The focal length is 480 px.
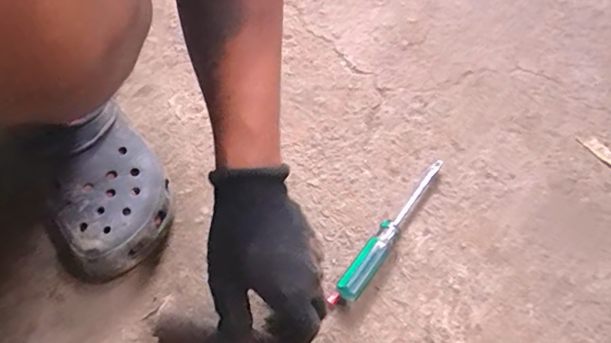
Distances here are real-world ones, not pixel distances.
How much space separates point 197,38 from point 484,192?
13.74 inches

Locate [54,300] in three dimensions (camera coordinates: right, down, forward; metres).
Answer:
(-0.240, 0.123, 0.458)

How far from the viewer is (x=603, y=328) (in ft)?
1.50

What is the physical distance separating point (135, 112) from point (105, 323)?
0.764 feet

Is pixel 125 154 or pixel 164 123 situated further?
pixel 164 123

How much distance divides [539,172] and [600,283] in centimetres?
13.0

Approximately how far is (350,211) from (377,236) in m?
0.04

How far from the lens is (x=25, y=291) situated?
0.46m

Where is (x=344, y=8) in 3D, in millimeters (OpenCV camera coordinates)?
(52, -218, 641)

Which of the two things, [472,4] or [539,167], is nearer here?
[539,167]

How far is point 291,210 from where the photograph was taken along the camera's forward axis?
0.38m

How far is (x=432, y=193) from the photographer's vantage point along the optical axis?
0.52 meters

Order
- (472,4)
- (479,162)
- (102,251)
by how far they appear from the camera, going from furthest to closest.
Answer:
(472,4), (479,162), (102,251)

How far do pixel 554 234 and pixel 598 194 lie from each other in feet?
0.24

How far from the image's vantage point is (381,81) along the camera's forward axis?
58.8 cm

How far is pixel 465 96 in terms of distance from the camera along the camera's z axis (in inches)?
23.07

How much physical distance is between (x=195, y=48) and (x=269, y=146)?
0.09 m

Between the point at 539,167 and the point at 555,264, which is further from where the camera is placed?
the point at 539,167

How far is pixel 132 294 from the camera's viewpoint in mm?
461

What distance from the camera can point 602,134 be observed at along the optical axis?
556 millimetres

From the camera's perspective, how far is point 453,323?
45.9 centimetres

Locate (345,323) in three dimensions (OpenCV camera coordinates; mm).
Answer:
(38, 144, 456)

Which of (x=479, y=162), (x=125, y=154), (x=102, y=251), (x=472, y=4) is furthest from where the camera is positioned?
(x=472, y=4)
